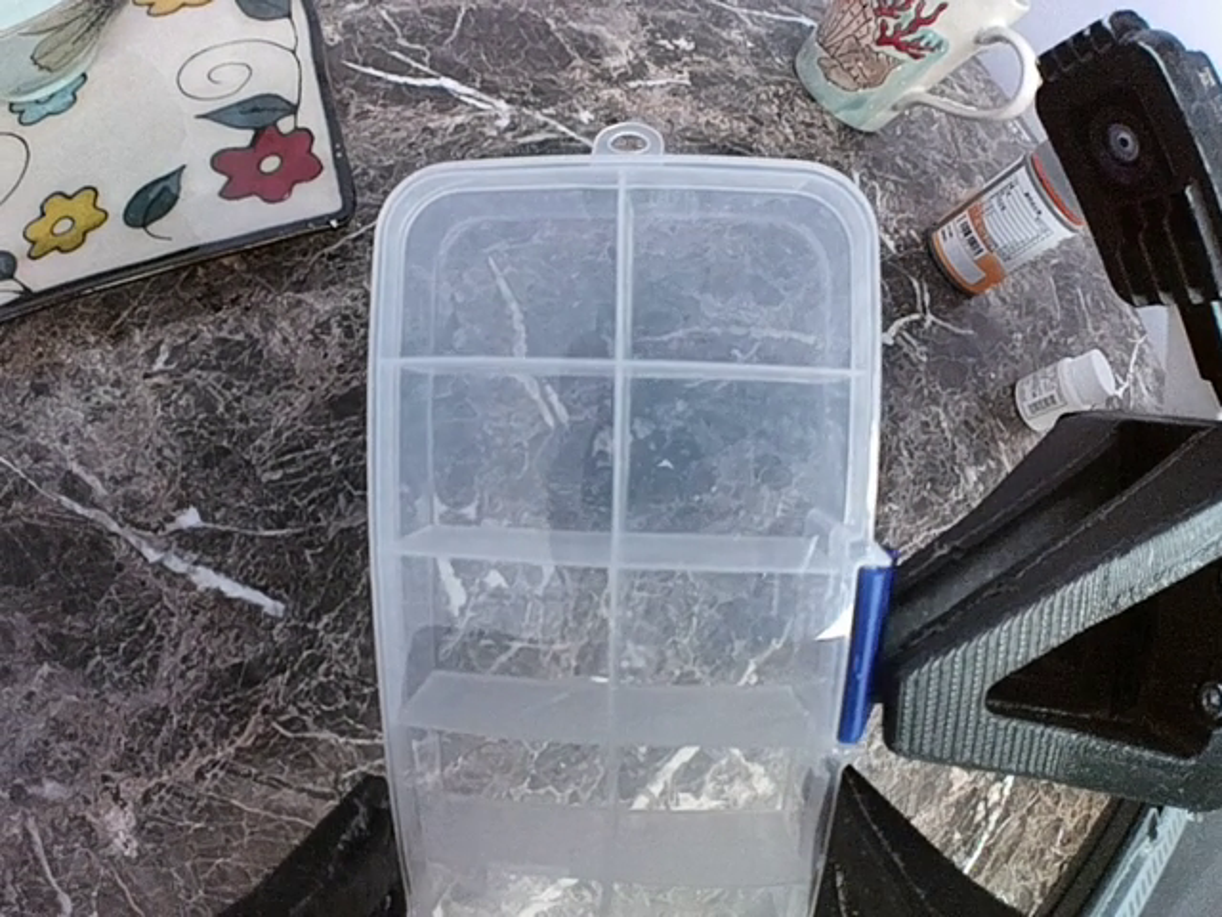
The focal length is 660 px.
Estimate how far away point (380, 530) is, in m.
0.083
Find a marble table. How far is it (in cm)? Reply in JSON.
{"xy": [172, 631], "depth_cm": 16.2}
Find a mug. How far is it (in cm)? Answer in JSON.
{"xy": [898, 48], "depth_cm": 29.2}
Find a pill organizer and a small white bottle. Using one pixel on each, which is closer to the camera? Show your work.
Pill organizer: at (621, 440), depth ≈ 8.3 cm
Small white bottle: at (1062, 388), depth ≈ 30.6 cm
Depths: 8.3 < 30.6
Answer: pill organizer
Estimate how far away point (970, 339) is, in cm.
33.7
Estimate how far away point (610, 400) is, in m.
0.083
